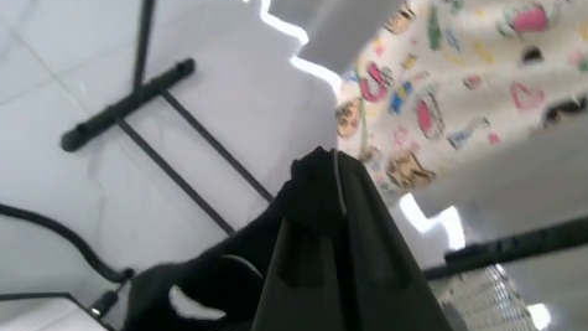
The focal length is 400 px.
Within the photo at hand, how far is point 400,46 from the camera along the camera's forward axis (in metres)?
0.485

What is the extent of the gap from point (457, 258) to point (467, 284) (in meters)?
0.181

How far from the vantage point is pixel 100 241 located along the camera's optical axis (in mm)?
867

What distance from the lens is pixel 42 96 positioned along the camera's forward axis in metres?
0.899

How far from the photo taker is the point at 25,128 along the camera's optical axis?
2.816 ft

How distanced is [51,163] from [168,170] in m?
0.251

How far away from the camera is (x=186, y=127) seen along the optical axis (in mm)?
1046

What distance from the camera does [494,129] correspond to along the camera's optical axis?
0.315 m

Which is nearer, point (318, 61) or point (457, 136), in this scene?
point (457, 136)

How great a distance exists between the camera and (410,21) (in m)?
0.478

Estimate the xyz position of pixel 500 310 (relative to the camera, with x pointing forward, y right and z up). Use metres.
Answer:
(0.748, 0.392, -0.275)

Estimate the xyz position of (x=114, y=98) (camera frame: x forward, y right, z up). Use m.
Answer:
(0.980, -0.439, 0.164)

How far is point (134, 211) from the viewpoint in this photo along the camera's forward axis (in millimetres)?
915

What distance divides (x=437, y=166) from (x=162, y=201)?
74.9 centimetres

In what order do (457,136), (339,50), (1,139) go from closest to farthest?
(457,136) < (1,139) < (339,50)

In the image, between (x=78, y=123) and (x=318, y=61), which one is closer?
(x=78, y=123)

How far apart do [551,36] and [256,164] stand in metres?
0.866

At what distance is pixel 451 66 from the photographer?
376mm

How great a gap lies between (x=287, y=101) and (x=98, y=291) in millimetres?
709

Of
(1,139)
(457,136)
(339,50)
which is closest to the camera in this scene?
(457,136)

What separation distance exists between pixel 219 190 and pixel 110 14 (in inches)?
21.84

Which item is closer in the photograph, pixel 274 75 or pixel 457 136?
pixel 457 136

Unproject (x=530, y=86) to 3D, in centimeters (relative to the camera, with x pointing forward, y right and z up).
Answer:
(29.5, 17.5, 5.9)
